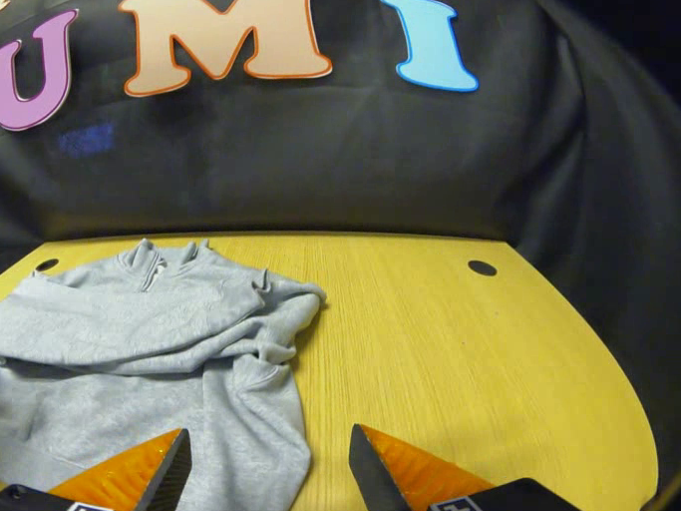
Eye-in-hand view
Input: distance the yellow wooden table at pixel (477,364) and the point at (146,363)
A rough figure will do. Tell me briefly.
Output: Estimated: 346 mm.
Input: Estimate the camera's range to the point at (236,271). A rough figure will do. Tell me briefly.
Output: Maybe 426 mm.
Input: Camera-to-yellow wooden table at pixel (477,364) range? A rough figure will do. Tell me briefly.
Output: Looks like 312 mm.
